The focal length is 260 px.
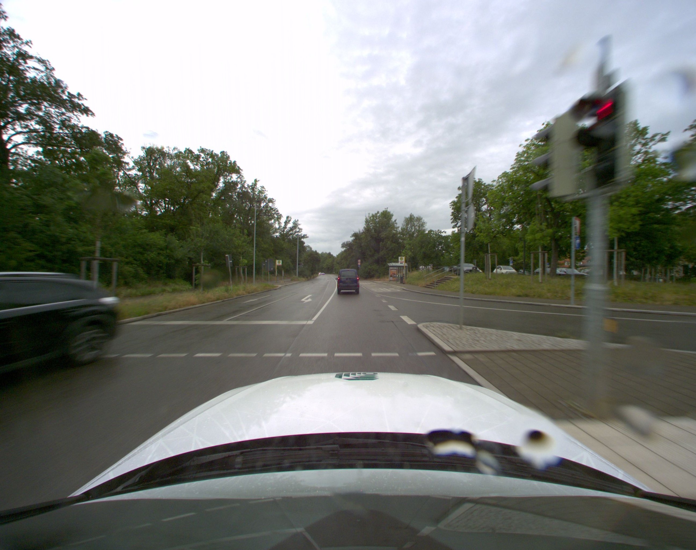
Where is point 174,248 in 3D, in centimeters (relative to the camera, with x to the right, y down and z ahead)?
(-1573, -219, 2299)

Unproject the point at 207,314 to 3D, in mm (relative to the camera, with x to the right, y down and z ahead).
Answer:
(-5606, 1545, 10043)

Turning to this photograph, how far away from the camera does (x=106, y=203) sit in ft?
28.3

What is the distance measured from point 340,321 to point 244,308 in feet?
18.5

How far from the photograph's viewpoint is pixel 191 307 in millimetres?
11786

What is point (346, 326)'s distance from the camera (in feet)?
24.2

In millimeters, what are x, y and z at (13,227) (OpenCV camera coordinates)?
(-15125, -2007, 11607)

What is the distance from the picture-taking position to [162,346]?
18.4ft

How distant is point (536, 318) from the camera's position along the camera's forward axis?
819 cm

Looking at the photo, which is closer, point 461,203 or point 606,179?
point 606,179

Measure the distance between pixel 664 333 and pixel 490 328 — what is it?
12.6ft

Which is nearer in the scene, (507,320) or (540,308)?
(507,320)

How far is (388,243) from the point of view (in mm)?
51006

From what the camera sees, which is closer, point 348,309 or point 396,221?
point 348,309

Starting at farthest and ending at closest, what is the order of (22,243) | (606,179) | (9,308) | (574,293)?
(22,243), (574,293), (9,308), (606,179)

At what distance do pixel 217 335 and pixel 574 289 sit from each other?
13.6 metres

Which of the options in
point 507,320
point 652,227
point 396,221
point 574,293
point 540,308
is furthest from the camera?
point 396,221

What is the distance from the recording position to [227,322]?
320 inches

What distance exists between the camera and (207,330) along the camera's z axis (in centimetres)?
715

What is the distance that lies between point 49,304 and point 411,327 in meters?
7.20

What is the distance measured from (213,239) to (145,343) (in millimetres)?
26882

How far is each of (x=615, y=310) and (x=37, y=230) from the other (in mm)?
25458

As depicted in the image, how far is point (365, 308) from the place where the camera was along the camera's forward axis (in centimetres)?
1094
